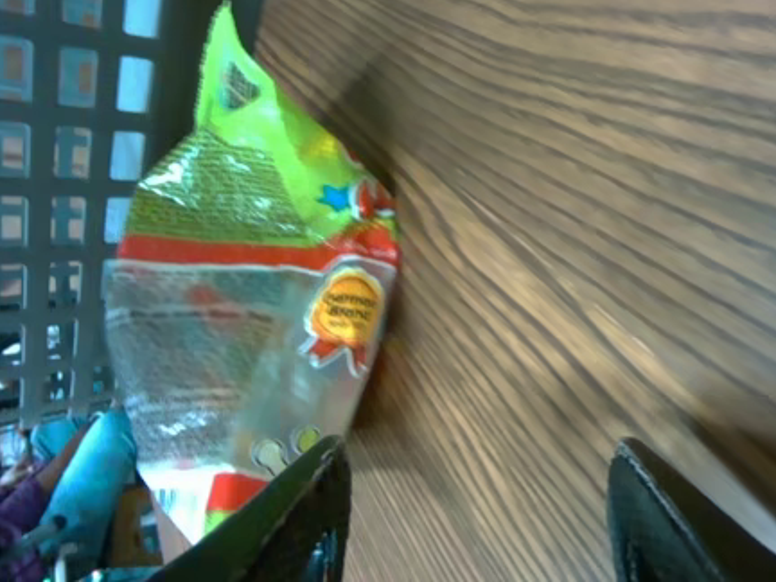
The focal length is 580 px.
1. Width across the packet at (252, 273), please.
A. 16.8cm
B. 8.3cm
B
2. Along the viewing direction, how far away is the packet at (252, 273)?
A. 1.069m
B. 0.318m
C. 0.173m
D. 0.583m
C
